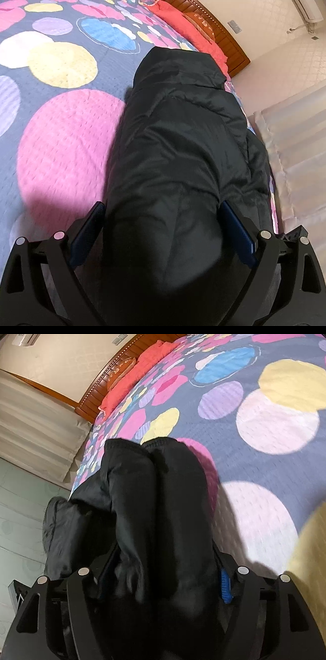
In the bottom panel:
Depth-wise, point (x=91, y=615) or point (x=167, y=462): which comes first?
Pretty sure it's point (x=91, y=615).
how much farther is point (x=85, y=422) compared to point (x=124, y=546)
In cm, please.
148.2 centimetres farther.
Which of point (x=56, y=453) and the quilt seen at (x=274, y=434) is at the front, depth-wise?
The quilt seen at (x=274, y=434) is closer to the camera.
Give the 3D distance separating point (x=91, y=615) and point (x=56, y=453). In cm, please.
229.9 centimetres
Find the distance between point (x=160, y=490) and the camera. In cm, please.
Point (x=160, y=490) sits about 11.2 centimetres away.
